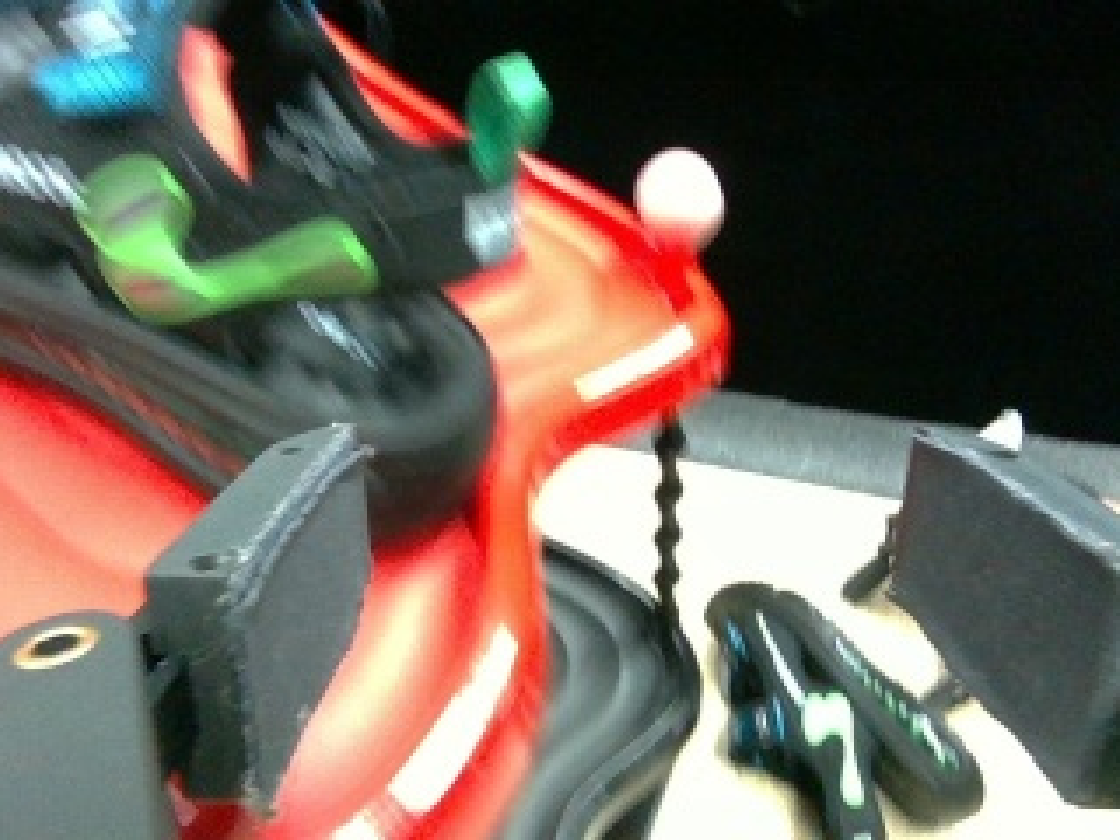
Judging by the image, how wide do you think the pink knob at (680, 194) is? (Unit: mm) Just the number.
32

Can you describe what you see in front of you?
A large, glossy red object with a pale pinkish ball at its tip fills much of the left side, with blurry black and green parts, including a rounded black wheel-like shape, in front of it. On a pale surface to the right lie black items, one with green and blue markings, near a twisted black strand. My two dark grey jaws are in the foreground, and the background at the top right is black.

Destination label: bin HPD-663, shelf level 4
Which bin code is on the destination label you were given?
HPD-663

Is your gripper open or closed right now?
My gripper is open.

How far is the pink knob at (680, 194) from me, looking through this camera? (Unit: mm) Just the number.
274

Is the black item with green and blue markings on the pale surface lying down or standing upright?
Lying down

